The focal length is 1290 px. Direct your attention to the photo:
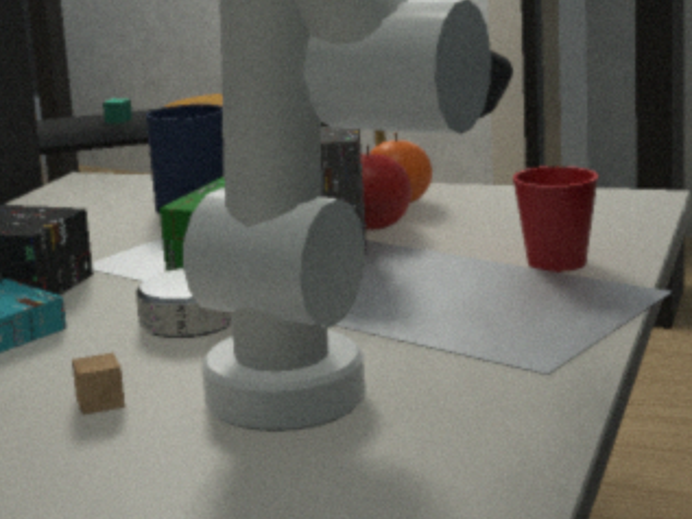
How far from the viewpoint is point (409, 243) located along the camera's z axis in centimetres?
127.9

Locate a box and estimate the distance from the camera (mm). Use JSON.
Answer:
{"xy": [1, 317], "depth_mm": 1039}

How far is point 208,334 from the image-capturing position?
106.2 cm

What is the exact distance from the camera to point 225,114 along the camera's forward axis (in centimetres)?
86.4

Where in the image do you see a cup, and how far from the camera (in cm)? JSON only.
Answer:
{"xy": [555, 214], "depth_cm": 114.9}

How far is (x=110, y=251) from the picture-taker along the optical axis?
51.33 inches

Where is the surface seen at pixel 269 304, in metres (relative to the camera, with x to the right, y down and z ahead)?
(-0.051, 0.030, 0.864)

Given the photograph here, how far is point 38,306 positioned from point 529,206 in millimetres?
436

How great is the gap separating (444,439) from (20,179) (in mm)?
942

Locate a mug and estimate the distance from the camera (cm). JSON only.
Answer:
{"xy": [184, 149], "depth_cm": 139.1}

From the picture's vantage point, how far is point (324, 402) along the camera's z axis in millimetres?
879

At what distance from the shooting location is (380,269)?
1201 millimetres

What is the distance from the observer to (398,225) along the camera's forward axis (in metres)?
1.340

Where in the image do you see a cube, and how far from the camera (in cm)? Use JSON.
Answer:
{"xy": [99, 382], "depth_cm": 91.8}

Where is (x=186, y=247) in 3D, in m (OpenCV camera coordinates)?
(-0.109, -0.008, 0.883)

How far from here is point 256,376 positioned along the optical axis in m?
0.883

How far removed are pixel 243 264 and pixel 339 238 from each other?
69 millimetres
